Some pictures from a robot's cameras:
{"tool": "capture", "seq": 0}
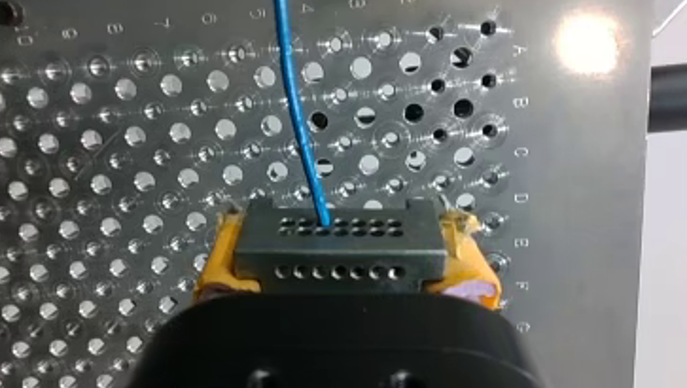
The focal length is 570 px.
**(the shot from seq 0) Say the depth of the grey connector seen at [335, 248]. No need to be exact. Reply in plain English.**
The grey connector seen at [335, 248] sits 5 in from the camera.

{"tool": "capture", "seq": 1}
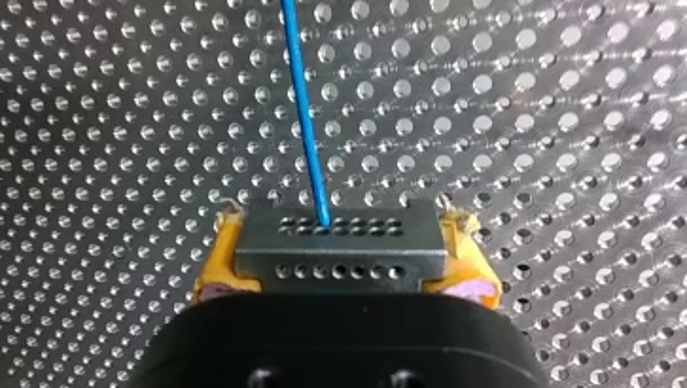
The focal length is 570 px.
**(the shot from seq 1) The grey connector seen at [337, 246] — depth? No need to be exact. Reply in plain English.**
The depth of the grey connector seen at [337, 246] is 5 in.

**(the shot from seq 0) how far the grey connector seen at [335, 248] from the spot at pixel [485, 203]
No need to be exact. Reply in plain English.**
A string stretched from the grey connector seen at [335, 248] to the spot at pixel [485, 203] would measure 6 in.

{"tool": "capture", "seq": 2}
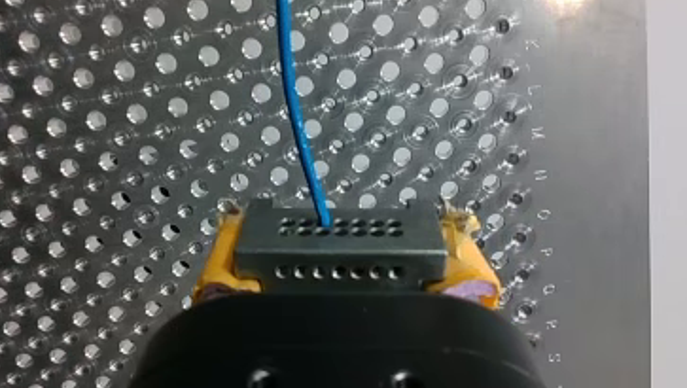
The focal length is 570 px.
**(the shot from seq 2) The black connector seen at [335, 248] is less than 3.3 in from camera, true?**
no

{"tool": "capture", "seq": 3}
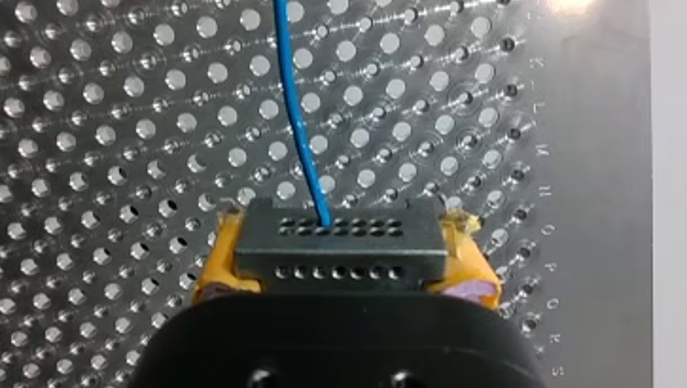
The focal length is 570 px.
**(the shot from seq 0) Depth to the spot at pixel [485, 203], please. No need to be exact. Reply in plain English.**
Along the camera's viewing axis, the spot at pixel [485, 203] is 10 in out.

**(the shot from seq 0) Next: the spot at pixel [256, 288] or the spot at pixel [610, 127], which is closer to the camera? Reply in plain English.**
The nearer to the camera, of the spot at pixel [256, 288] and the spot at pixel [610, 127], is the spot at pixel [256, 288].

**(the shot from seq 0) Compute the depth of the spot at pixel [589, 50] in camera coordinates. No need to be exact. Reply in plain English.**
The camera depth at the spot at pixel [589, 50] is 9 in.

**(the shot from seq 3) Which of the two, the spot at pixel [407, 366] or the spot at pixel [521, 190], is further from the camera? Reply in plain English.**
For the spot at pixel [407, 366] versus the spot at pixel [521, 190], the deeper object is the spot at pixel [521, 190].

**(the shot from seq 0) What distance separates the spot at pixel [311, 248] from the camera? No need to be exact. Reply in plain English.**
The spot at pixel [311, 248] has a depth from the camera of 5 in.

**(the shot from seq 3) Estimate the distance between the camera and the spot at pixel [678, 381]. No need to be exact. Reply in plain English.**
The camera is separated from the spot at pixel [678, 381] by 12 in.

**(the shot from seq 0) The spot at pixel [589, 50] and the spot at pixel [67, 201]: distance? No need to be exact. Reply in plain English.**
Measured in 3D, the distance from the spot at pixel [589, 50] to the spot at pixel [67, 201] is 9 in.

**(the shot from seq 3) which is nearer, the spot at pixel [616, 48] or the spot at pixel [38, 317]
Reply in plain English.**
From the camera's viewpoint, the closer of the spot at pixel [616, 48] and the spot at pixel [38, 317] is the spot at pixel [616, 48].

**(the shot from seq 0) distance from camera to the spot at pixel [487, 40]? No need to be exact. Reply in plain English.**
The spot at pixel [487, 40] has a depth from the camera of 9 in.

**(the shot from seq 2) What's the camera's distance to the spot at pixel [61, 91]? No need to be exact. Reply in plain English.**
The spot at pixel [61, 91] sits 11 in from the camera.

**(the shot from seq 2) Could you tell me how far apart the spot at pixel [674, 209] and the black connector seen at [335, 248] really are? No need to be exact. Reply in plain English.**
The Euclidean distance from the spot at pixel [674, 209] to the black connector seen at [335, 248] measures 9 in.

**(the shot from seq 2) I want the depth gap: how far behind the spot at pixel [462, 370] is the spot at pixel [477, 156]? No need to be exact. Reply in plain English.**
Compared with the spot at pixel [462, 370], the spot at pixel [477, 156] is farther from the lens by 8 in.

